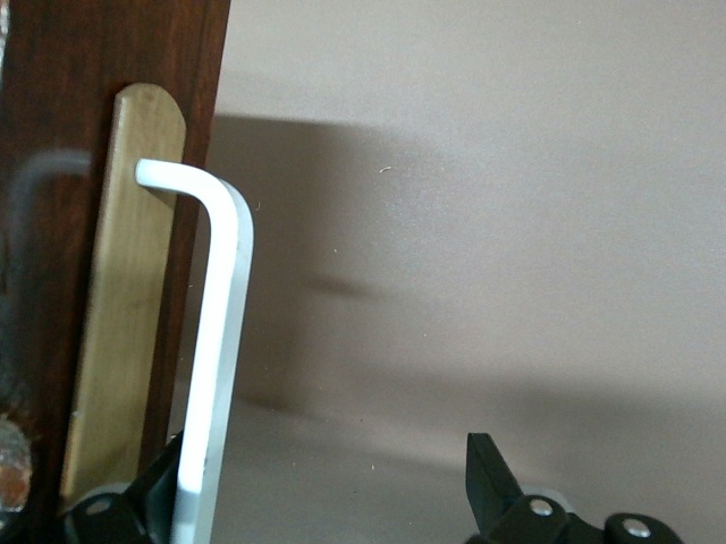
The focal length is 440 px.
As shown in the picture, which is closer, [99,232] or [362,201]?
[99,232]

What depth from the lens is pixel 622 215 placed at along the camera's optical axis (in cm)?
23.0

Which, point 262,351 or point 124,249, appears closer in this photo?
point 124,249

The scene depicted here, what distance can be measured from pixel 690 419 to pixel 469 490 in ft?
0.506

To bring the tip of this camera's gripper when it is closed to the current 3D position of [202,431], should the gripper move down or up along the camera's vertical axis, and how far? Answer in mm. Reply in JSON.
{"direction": "up", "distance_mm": 23}

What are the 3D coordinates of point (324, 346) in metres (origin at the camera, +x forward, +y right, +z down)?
(0.262, -0.025, 0.041)

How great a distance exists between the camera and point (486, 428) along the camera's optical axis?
0.245m

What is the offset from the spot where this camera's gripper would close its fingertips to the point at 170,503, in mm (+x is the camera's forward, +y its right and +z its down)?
(-42, -44, 1)

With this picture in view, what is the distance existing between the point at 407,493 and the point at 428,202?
168mm

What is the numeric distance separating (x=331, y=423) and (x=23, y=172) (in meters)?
0.206

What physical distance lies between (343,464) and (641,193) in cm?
22.4

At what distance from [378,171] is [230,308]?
0.166 metres

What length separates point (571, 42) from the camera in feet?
0.769

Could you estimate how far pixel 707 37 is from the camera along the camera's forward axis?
0.222 m

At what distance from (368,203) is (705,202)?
6.90 inches

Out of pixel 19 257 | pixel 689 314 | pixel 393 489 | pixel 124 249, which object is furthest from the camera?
pixel 393 489

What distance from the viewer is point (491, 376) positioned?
243 millimetres

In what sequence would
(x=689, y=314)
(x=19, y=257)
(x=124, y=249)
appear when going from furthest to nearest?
(x=689, y=314)
(x=124, y=249)
(x=19, y=257)

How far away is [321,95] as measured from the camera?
0.857ft

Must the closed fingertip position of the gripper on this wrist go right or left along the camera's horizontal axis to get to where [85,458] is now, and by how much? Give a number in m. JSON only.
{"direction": "left", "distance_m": 0.065}

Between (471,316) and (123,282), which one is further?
(471,316)

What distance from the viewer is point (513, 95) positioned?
0.788 ft

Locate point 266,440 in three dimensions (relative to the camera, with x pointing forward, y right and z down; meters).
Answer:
(0.270, -0.062, 0.101)

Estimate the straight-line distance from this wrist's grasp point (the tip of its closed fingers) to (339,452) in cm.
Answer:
10.6

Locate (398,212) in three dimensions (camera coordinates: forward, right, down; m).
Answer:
(0.253, 0.018, -0.037)

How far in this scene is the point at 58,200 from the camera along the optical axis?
0.343 ft

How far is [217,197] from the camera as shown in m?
0.108
